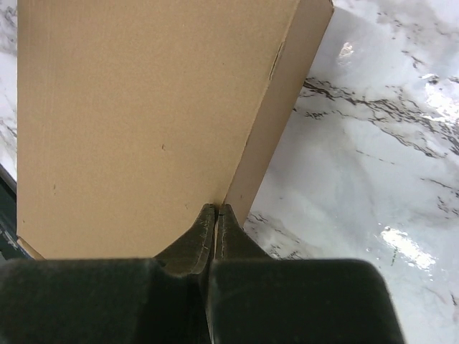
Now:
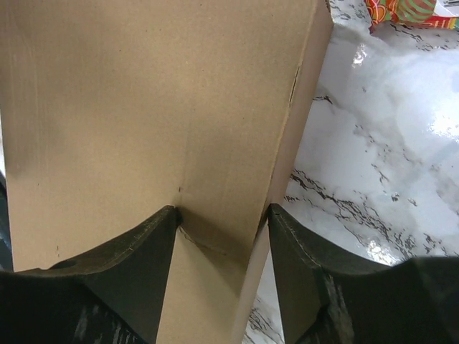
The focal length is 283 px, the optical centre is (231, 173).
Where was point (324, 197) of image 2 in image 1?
[354, 103]
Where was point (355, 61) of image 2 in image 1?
out of view
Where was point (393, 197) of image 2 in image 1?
[430, 81]
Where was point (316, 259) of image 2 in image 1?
on the gripper
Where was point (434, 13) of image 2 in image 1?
out of view
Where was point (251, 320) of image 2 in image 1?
hidden
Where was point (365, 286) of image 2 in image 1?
on the gripper
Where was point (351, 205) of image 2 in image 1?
[386, 103]
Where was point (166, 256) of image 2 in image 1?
on the gripper
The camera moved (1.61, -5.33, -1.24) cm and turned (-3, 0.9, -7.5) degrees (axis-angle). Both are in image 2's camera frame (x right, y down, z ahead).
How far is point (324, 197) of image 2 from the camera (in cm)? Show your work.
Same point in image 1: (354, 103)
Lens distortion: small
Without the rotation = (354, 103) rotated by (3, -0.9, 7.5) degrees = (359, 104)
Parallax in y = 104 - 197 = -93 px
Pixels from centre = 104 - 173 = -69 px
Depth = (focal length * move down - pixels from centre * move ahead) / parallax = (283 * (-5.33) - (-69) * (-1.24)) / (-93) = (-1508.39 - 85.56) / (-93) = -1593.95 / (-93) = 17.1 cm
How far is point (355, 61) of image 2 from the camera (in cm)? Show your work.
Same point in image 1: out of view, so can't triangulate
Estimated depth ≈ 14.6 cm
